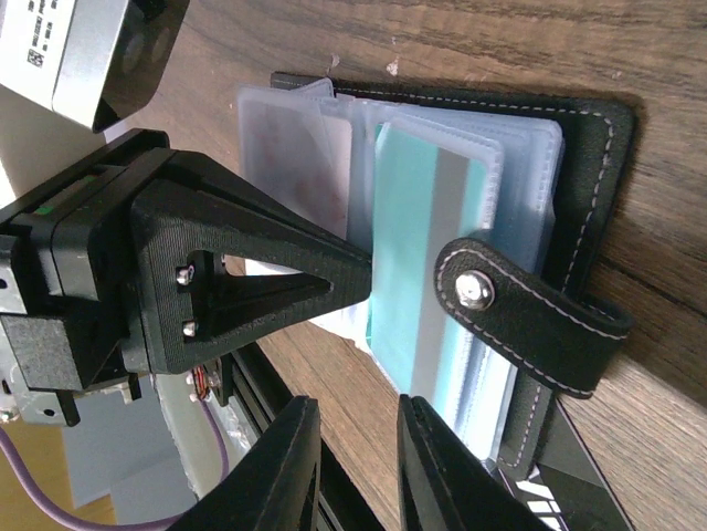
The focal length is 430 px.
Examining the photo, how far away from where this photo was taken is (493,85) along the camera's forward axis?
10.9 centimetres

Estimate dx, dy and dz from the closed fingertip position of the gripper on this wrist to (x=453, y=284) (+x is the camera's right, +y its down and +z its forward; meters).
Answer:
(0.023, -0.030, 0.007)

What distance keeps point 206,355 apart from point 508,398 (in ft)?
0.327

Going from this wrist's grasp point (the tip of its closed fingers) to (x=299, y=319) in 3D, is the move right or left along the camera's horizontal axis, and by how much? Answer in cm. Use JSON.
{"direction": "left", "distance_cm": 2.0}

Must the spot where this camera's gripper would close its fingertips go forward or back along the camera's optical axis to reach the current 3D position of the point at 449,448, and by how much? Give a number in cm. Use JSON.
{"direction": "back", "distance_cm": 2.7}

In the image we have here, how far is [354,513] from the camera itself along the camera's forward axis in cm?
24.6

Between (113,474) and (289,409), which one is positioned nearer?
(289,409)

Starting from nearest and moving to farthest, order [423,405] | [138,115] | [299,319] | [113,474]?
[423,405], [299,319], [138,115], [113,474]

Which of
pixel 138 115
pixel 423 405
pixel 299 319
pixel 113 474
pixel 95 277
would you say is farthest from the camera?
pixel 113 474

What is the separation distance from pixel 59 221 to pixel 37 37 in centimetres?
4.2

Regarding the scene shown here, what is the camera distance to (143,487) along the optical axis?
3234 millimetres

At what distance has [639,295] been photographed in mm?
92

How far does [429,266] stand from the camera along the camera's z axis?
0.401ft

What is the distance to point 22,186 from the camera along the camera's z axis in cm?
13.0

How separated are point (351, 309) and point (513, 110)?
94 millimetres

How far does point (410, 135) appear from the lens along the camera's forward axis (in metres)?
0.118

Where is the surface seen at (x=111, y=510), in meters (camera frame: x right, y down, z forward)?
(-1.762, 1.795, 3.127)

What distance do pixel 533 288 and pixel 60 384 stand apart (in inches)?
4.85

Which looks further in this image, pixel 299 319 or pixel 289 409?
pixel 299 319

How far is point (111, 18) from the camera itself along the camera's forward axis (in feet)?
0.319

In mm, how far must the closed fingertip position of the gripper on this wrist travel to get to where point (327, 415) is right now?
150

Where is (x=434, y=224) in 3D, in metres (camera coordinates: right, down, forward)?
(0.022, -0.011, 0.116)

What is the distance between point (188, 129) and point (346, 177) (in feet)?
0.750

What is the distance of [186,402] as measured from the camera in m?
0.613

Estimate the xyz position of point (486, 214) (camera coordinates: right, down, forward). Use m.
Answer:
(0.031, -0.012, 0.099)

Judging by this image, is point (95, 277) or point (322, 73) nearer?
point (95, 277)
